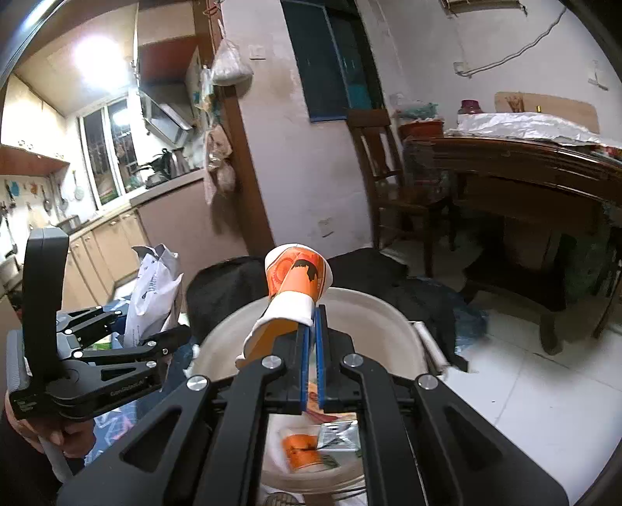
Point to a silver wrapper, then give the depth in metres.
(338, 436), 0.215 m
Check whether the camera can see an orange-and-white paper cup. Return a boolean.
true
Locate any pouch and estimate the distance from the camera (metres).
(154, 292), 0.160 m
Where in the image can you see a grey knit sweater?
not in the image
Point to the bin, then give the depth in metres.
(393, 311), 0.248 m
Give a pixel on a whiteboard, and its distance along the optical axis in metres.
no whiteboard visible
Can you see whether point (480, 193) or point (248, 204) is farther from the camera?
point (248, 204)
